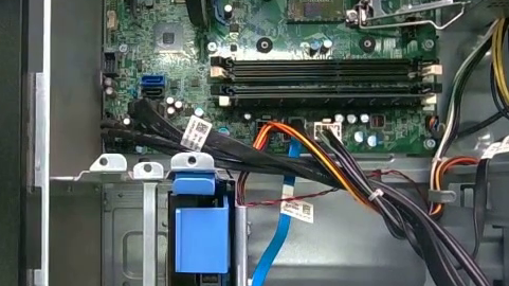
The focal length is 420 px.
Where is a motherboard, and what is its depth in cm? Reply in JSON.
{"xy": [236, 27], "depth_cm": 31.2}
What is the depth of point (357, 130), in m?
0.304
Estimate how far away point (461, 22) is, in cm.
30.0
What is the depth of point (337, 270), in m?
0.322
